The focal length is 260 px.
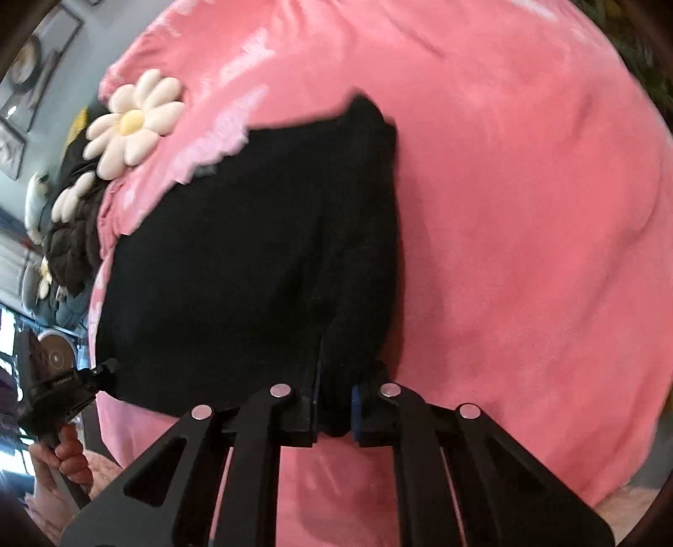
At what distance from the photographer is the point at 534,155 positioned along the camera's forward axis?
141mm

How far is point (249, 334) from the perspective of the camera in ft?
0.533

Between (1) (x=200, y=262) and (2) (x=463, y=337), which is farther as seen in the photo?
(1) (x=200, y=262)

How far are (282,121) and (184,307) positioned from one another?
21.8 centimetres

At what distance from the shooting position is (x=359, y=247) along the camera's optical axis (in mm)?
148

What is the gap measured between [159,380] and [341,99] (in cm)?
33.7

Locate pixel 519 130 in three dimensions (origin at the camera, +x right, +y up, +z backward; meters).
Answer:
(0.157, 0.123, -0.154)

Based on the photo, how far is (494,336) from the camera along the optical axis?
0.119 m

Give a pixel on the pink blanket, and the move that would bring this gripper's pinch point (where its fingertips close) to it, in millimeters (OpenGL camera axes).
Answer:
[525, 210], offset (124, 78, -4)

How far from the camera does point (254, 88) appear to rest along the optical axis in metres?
0.354

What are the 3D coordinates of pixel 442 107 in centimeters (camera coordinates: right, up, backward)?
(10.2, 15.7, -19.4)

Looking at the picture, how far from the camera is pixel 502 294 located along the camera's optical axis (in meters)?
0.125

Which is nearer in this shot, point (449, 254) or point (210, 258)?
point (449, 254)

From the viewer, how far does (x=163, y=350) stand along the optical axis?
19.0 cm

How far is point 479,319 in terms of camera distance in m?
0.126

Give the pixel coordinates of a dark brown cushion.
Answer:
(72,248)

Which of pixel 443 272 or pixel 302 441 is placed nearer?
pixel 302 441

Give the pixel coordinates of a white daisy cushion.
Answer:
(131, 122)

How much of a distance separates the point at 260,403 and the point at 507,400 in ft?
0.405

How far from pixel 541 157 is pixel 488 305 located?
0.426 ft
